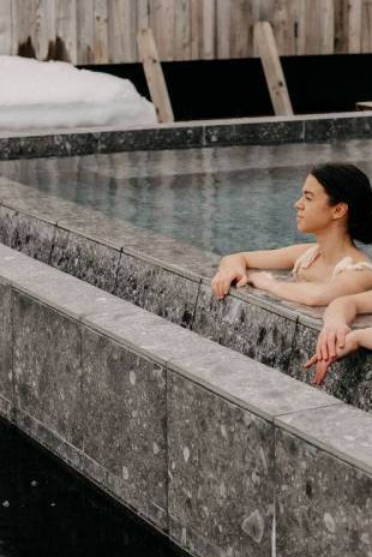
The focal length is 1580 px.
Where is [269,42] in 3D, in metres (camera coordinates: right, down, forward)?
(0.60, -1.69, 11.31)

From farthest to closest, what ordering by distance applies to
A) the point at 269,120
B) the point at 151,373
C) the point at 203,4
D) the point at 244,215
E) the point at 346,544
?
the point at 203,4 → the point at 269,120 → the point at 244,215 → the point at 151,373 → the point at 346,544

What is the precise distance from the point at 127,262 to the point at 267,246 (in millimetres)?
629

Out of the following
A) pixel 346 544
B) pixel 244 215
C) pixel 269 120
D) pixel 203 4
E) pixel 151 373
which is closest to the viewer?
pixel 346 544

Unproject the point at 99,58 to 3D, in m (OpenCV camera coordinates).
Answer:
(-0.61, -1.55, 11.07)

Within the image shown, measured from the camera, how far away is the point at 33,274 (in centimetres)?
536

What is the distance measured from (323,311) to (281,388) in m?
0.71

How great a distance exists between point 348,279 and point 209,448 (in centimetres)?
90

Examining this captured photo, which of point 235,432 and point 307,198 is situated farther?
point 307,198

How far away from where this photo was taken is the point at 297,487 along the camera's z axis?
12.1 feet

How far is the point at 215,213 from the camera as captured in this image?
679cm

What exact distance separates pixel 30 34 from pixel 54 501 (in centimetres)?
659

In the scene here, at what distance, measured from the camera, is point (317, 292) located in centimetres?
473

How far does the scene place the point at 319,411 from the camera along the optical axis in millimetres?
3805

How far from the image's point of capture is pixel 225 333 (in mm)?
5106

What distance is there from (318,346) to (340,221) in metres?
0.71

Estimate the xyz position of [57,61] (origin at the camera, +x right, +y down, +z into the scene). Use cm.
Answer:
(-89, -150, 1089)

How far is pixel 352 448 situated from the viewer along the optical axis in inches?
139

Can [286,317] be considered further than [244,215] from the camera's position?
No

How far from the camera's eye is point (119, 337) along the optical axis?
453 cm

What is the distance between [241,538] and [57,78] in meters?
6.96

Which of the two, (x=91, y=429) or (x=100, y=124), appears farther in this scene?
(x=100, y=124)

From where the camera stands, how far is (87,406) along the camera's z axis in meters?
4.79
